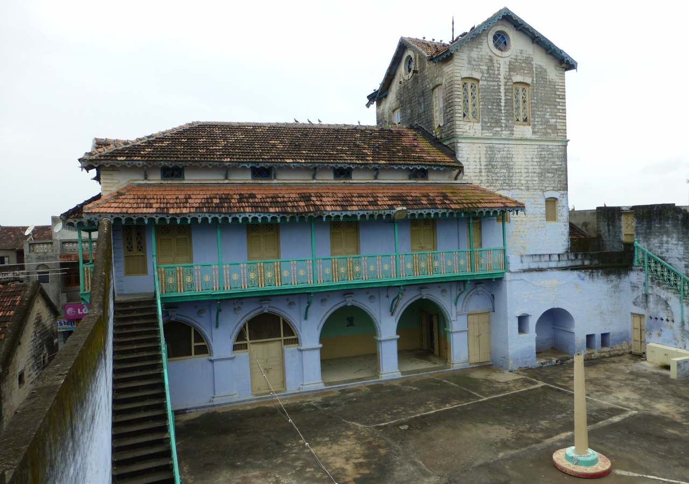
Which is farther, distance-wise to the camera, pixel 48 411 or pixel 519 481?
pixel 519 481

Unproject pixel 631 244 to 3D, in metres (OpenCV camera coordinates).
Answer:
(11.42, 0.10, 19.56)

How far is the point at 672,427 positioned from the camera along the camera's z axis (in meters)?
12.6

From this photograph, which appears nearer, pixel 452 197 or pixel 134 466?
pixel 134 466

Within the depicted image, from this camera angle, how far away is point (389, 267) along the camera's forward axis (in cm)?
1611

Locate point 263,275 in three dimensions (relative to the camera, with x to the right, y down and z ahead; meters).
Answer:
(-2.42, 0.99, 14.65)

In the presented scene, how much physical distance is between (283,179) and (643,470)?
41.1ft

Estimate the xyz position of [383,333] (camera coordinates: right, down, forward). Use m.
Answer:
(1.37, 3.22, 17.22)

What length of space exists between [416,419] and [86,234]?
2505 cm

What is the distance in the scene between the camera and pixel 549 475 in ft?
34.7

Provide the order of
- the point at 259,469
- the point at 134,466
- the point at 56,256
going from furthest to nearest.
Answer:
the point at 56,256 → the point at 259,469 → the point at 134,466

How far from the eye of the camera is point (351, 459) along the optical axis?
37.6 feet

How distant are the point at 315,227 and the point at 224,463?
767cm

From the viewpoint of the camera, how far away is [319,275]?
15.3m

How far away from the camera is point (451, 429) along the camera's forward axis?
1288 centimetres

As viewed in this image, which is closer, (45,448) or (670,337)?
(45,448)

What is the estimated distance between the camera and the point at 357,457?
1151 centimetres

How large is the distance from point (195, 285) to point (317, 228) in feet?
14.4

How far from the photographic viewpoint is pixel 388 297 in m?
17.2

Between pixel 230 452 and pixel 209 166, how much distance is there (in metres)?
8.39

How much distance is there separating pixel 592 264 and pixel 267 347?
41.5 ft

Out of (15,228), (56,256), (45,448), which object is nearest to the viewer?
(45,448)

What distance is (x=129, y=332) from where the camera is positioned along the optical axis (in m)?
11.4
